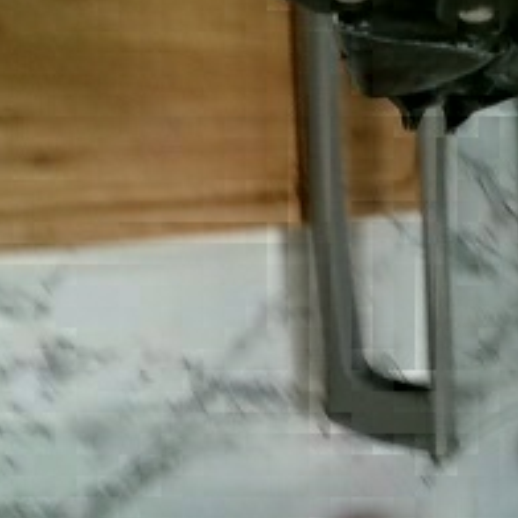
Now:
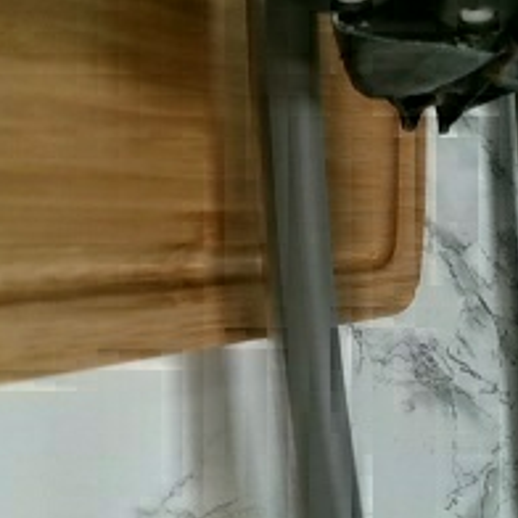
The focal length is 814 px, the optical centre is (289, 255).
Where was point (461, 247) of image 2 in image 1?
[492, 172]
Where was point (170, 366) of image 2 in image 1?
[287, 237]
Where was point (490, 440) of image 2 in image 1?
[510, 299]
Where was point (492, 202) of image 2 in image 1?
out of view
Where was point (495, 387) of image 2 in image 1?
[517, 266]
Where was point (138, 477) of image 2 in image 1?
[271, 291]
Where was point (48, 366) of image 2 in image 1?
[225, 231]
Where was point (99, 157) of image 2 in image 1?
[247, 134]
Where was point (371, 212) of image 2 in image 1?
[406, 154]
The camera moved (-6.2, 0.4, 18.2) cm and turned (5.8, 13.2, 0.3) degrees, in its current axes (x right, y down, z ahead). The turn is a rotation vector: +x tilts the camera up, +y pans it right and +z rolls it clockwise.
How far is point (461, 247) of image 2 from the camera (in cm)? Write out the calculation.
Same point in image 1: (492, 172)
Lens distortion: small
With the camera's turn undone = (492, 172) rotated by (-5.8, -13.2, -0.3) degrees = (300, 256)
Shift in x = 300 - 461 = -161 px
Pixels from centre = 300 - 289 = 11 px
Depth = (focal length × move right - pixels from centre × move ahead) / shift = (814 × (-6.2) - 11 × 18.2) / (-161) = (-5046.8 - 200.2) / (-161) = -5247 / (-161) = 32.6 cm
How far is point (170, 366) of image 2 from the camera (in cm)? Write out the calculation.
Same point in image 1: (287, 237)
Lens distortion: small
With the camera's turn undone = (287, 237) rotated by (-5.8, -13.2, -0.3) degrees = (96, 321)
Shift in x = 96 - 170 = -74 px
Pixels from centre = 96 - 289 = -193 px
Depth = (focal length × move right - pixels from centre × move ahead) / shift = (814 × (-6.2) - (-193) × 18.2) / (-74) = (-5046.8 - (-3512.6)) / (-74) = -1534.2 / (-74) = 20.7 cm
